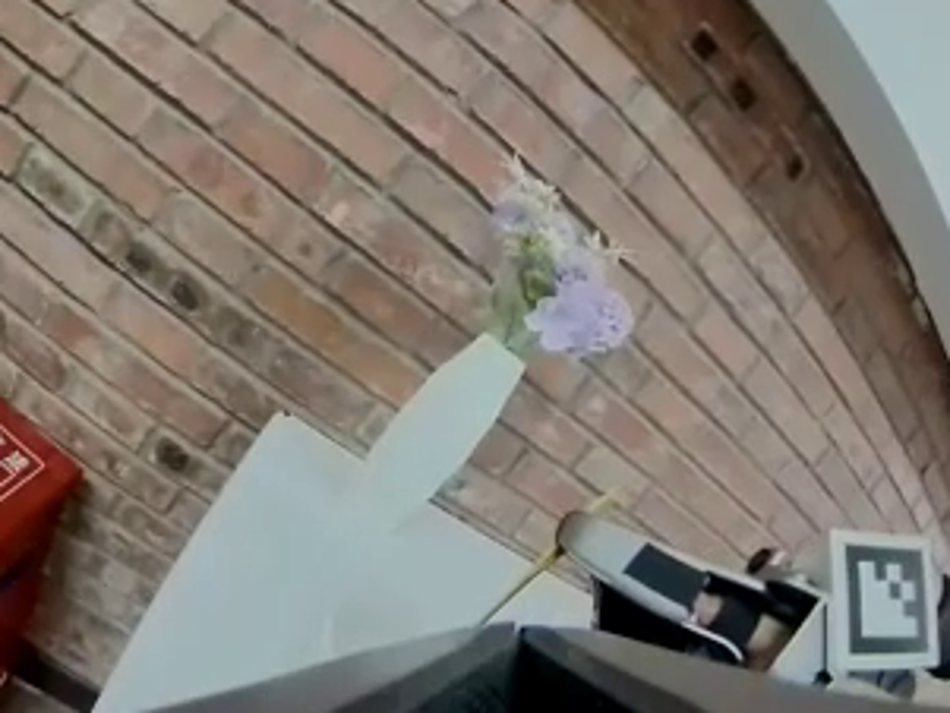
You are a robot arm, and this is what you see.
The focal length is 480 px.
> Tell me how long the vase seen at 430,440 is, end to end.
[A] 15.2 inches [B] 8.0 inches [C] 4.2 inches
B
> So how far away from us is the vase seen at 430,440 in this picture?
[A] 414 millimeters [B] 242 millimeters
A
